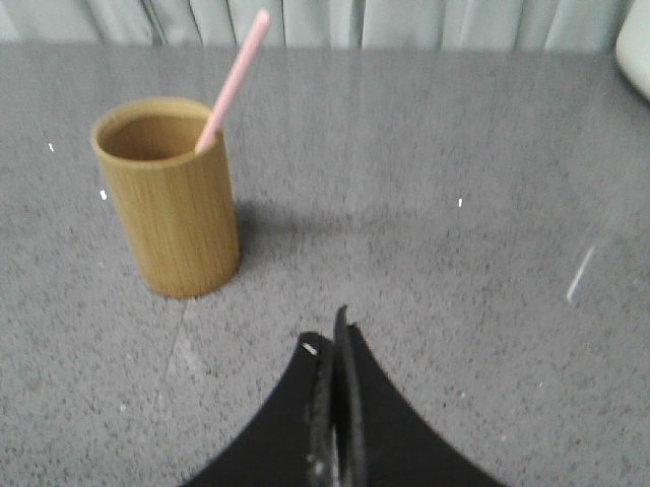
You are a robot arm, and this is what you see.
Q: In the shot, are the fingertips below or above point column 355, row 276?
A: Below
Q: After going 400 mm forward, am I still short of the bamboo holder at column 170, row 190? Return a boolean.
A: False
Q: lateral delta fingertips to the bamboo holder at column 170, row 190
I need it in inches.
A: left 3.9
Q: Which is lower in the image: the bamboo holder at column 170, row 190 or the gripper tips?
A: The gripper tips
